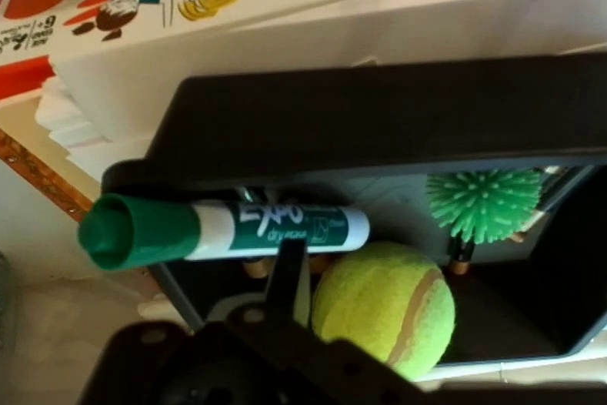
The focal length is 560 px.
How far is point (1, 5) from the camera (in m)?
0.214
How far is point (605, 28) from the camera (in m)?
0.169
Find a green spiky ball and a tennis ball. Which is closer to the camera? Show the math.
Green spiky ball: at (481, 200), depth ~ 18.1 cm
Tennis ball: at (381, 304), depth ~ 22.2 cm
Depths: 18.1 < 22.2
Answer: green spiky ball
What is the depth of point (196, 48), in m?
0.173
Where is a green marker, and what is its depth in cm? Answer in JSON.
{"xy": [139, 231], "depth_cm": 13.0}
